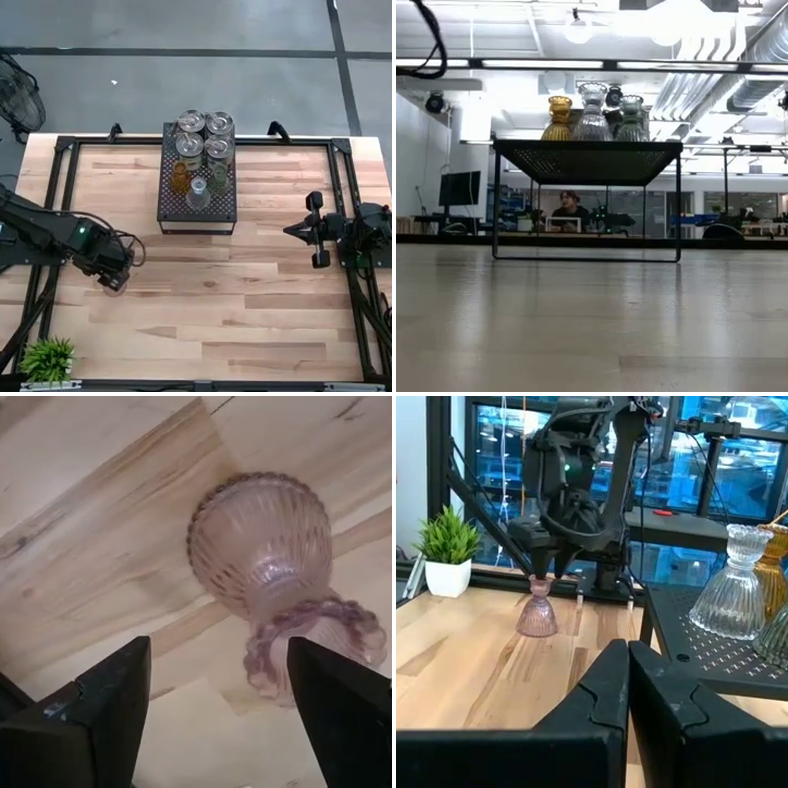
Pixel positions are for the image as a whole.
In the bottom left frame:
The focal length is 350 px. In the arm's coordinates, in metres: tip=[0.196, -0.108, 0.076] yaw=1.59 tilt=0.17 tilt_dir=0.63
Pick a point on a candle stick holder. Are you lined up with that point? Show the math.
Candle stick holder: pixel (276, 570)
Going straight down, the gripper lands at: (193, 564)
Gap right in the picture ≈ 0.029 m
Gap up in the picture ≈ 0.011 m
Picture right, in the arm's axes = (cos(yaw), sin(yaw)) = (cos(1.59), sin(1.59)) = (-0.019, 1.000)
Picture up, in the arm's axes = (-sin(yaw), cos(yaw)) = (-1.000, -0.019)
Move = gap right × picture right + gap up × picture up = 0.029 × (-0.019, 1.000) + 0.011 × (-1.000, -0.019) = (-0.012, 0.029) m
Goal = tip + move = (0.196, -0.108) + (-0.012, 0.029) = (0.184, -0.079) m
Distance to move = √((-0.012)² + 0.029²) = 0.031 m
Lined up (within 0.02 m)? 0.031 ≥ 0.02, so no
